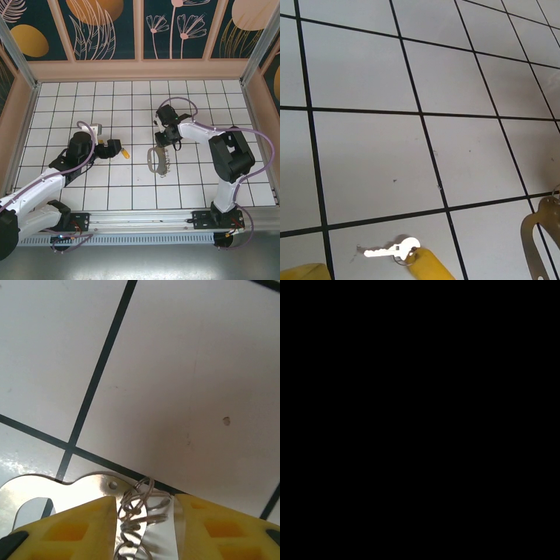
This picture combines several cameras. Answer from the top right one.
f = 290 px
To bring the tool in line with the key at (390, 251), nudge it left.
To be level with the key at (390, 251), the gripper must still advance 10.1 centimetres.
